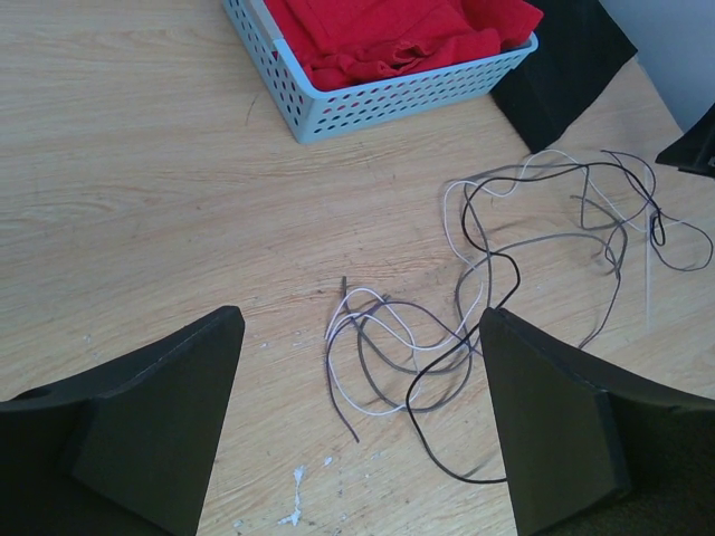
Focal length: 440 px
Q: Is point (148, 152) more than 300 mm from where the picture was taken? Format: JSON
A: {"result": true}
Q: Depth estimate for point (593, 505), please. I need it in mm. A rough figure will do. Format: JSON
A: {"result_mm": 77}
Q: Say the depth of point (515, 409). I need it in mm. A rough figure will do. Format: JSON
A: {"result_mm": 114}
